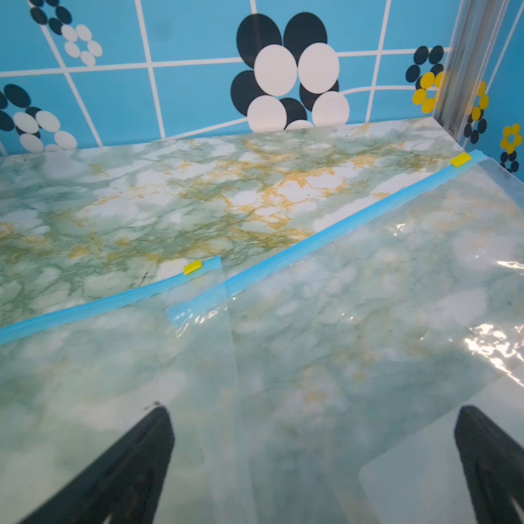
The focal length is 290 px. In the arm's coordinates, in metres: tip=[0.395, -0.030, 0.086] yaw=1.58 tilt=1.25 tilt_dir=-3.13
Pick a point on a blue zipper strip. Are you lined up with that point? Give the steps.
Blue zipper strip: pixel (20, 330)
Spot straight below the gripper: (306, 475)
Error right in the image ≈ -0.196 m
Error up in the image ≈ 0.075 m
Image right, in the arm's axes = (cos(yaw), sin(yaw)) = (cos(1.58), sin(1.58)) = (-0.009, 1.000)
Image up, in the arm's axes = (-sin(yaw), cos(yaw)) = (-1.000, -0.009)
Move = error right * image right + error up * image up = -0.196 * (-0.009, 1.000) + 0.075 * (-1.000, -0.009) = (-0.073, -0.197) m
Target = tip + move = (0.395, -0.030) + (-0.073, -0.197) = (0.322, -0.227) m
Distance to move = sqrt((-0.073)^2 + (-0.197)^2) = 0.210 m
Lined up (within 0.02 m)? 0.210 >= 0.02, so no
